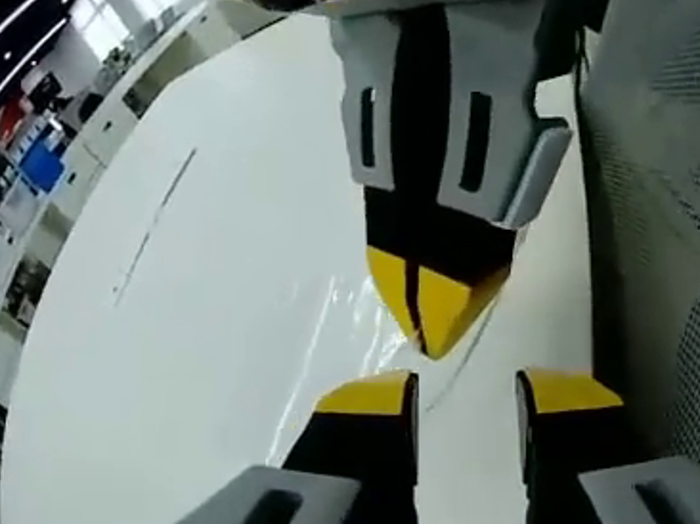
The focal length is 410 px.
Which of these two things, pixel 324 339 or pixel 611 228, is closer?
pixel 611 228

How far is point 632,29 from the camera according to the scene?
0.532 feet

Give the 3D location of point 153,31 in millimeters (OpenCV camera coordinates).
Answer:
(-2479, -2414, 3768)

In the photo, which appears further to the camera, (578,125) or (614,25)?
(578,125)

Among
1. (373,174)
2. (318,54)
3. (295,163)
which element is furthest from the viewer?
(318,54)

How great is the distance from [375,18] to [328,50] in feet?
1.738

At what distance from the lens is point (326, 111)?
45.7 centimetres

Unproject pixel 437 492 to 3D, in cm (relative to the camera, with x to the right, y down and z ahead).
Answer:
(3.8, 12.8, 19.4)

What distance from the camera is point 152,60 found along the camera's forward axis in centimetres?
238.3

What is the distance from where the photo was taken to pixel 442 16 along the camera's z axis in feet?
0.342

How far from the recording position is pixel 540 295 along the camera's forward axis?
214 mm

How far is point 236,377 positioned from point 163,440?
12.0 cm

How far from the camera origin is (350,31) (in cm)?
11.8

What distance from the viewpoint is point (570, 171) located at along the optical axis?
239mm

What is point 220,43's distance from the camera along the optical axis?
2737mm

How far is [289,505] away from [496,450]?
0.162m

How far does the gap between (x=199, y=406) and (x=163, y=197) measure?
392 millimetres

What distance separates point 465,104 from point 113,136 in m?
2.537

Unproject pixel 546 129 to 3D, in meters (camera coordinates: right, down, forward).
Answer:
(0.046, -0.031, 0.085)

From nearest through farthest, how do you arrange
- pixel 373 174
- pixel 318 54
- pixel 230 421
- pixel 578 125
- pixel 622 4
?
pixel 373 174
pixel 622 4
pixel 578 125
pixel 230 421
pixel 318 54

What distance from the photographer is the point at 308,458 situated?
7.9 cm

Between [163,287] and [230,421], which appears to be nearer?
[230,421]

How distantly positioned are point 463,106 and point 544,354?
157 millimetres
